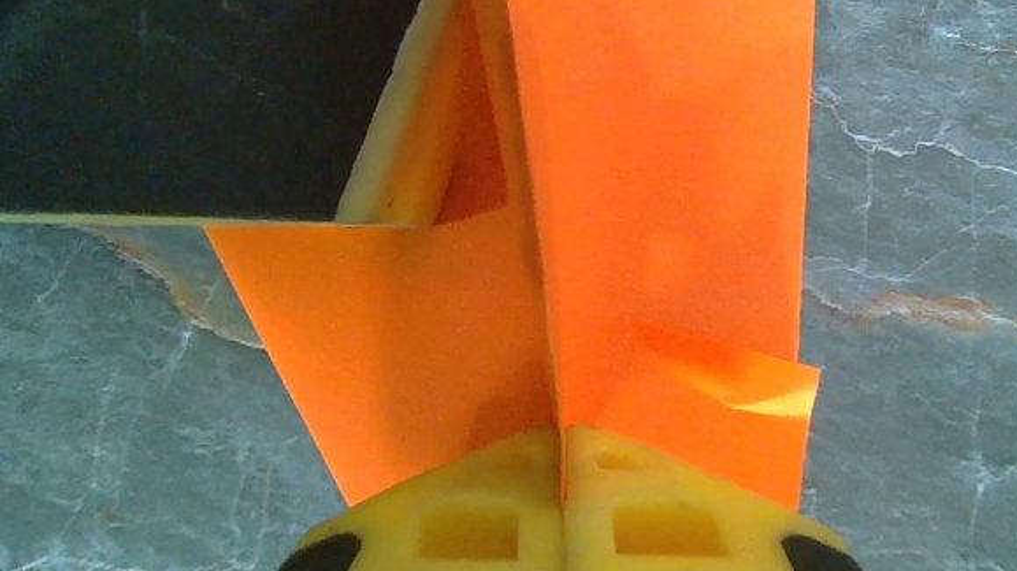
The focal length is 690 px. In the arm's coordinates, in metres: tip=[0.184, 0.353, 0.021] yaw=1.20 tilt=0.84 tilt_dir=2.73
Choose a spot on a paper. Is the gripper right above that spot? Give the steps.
Paper: pixel (619, 297)
Where the gripper would land: (569, 463)
Gap right in the image ≈ 0.008 m
Gap up in the image ≈ 0.024 m
Image right, in the arm's axes = (cos(yaw), sin(yaw)) = (cos(1.20), sin(1.20)) = (0.362, 0.932)
Image up, in the arm's axes = (-sin(yaw), cos(yaw)) = (-0.932, 0.362)
Move = gap right * image right + gap up * image up = 0.008 * (0.362, 0.932) + 0.024 * (-0.932, 0.362) = (-0.019, 0.016) m
Target = tip + move = (0.184, 0.353) + (-0.019, 0.016) = (0.165, 0.369) m
Length of the move = sqrt((-0.019)^2 + 0.016^2) = 0.025 m
Lined up (within 0.02 m)? 0.025 >= 0.02, so no
